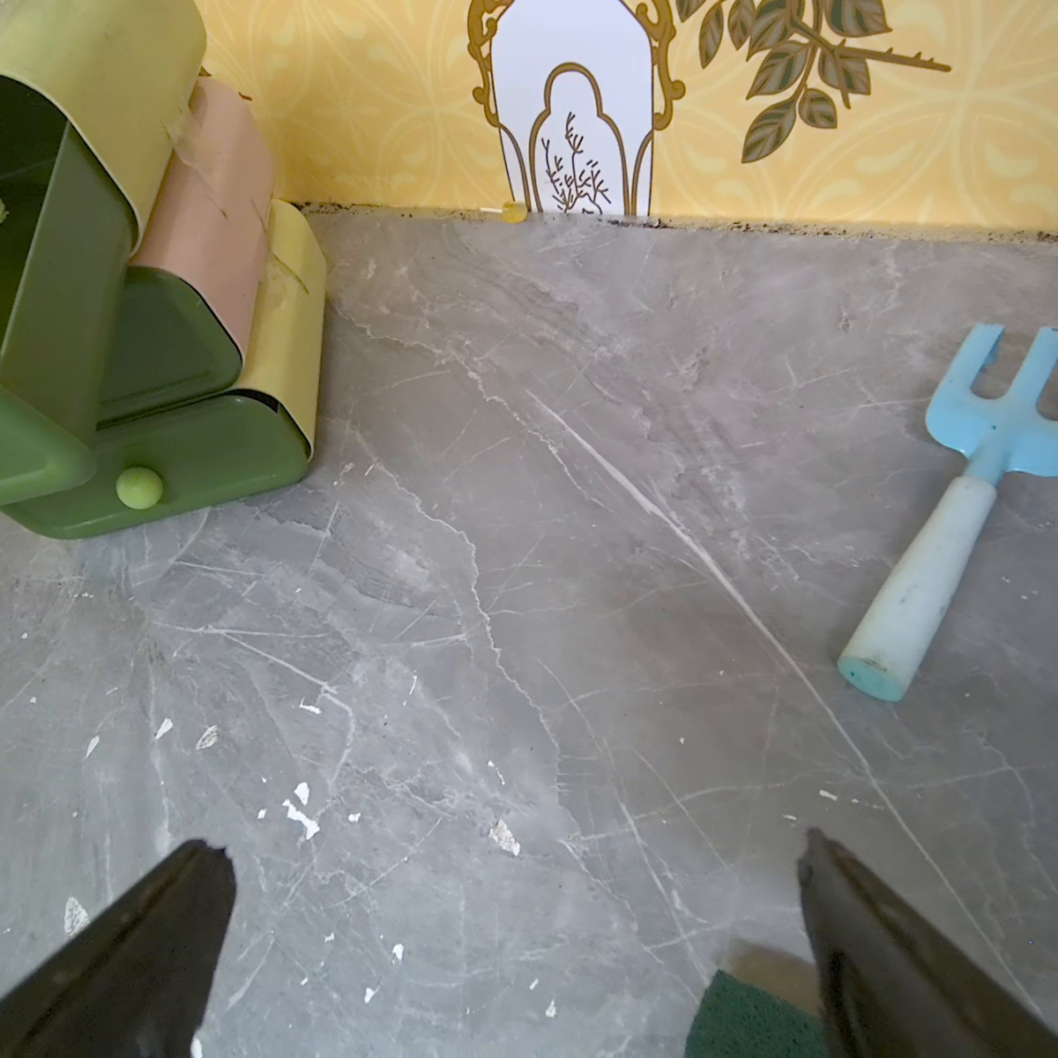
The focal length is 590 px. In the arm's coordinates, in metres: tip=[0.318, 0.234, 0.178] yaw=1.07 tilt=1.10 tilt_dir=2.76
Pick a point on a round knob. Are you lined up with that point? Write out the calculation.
Round knob: at (139, 487)
Where the gripper would land if it went straight down: (599, 942)
Error right in the image ≈ -0.249 m
Error up in the image ≈ 0.213 m
Image right, in the arm's axes = (cos(yaw), sin(yaw)) = (cos(1.07), sin(1.07)) = (0.480, 0.877)
Image up, in the arm's axes = (-sin(yaw), cos(yaw)) = (-0.877, 0.480)
Move = error right × image right + error up × image up = -0.249 × (0.480, 0.877) + 0.213 × (-0.877, 0.480) = (-0.306, -0.116) m
Target = tip + move = (0.318, 0.234) + (-0.306, -0.116) = (0.012, 0.118) m
Length of the move = √((-0.306)² + (-0.116)²) = 0.327 m
Lined up (within 0.02 m)? 0.327 ≥ 0.02, so no
